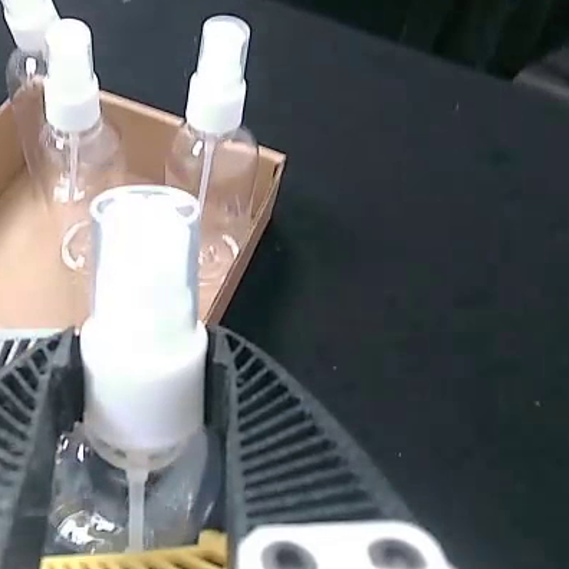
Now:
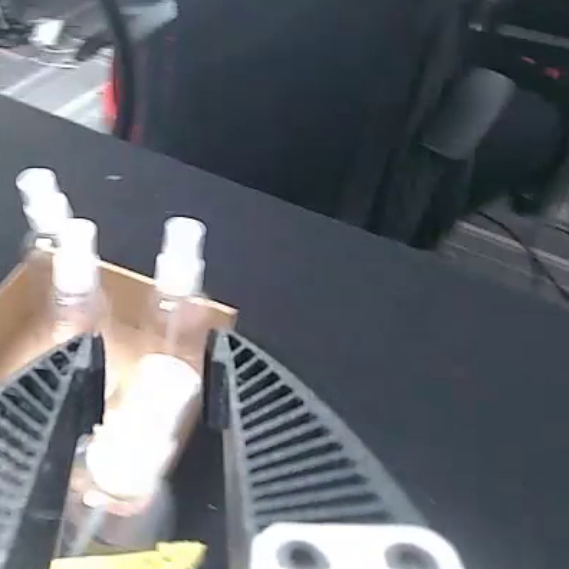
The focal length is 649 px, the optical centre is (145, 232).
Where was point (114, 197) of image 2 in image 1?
[126, 21]
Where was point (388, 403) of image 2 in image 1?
[469, 273]
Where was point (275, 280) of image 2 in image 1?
[327, 123]
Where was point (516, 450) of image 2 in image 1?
out of view
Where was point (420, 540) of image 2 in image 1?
on the gripper
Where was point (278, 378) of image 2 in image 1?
on the gripper
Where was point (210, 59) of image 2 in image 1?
out of view
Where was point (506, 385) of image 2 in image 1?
out of view
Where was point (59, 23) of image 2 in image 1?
out of view
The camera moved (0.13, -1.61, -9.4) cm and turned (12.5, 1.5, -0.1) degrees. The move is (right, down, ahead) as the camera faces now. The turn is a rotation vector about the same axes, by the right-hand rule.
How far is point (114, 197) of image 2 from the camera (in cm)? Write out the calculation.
Same point in image 1: (126, 21)
Lens distortion: small
Without the rotation = (126, 21) rotated by (-12.5, -1.5, 0.1) degrees = (110, 169)
Shift in y = 169 - 197 = -28 px
Pixels from centre = 169 - 232 = -63 px
Depth = (focal length · move down - pixels from centre · move ahead) / shift = (649 · (-1.61) - (-63) · (-9.4)) / (-28) = (-1044.89 - 592.2) / (-28) = -1637.09 / (-28) = 58.5 cm
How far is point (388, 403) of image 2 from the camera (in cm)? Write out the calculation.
Same point in image 1: (469, 273)
Lens distortion: small
Without the rotation = (469, 273) rotated by (-12.5, -1.5, 0.1) degrees = (460, 419)
Shift in x = 460 - 388 = 72 px
Pixels from centre = 460 - 145 = 315 px
Depth = (focal length · move right - pixels from centre · move ahead) / shift = (649 · 0.13 - 315 · (-9.4)) / 72 = (84.37 - (-2961)) / 72 = 3045.37 / 72 = 42.3 cm
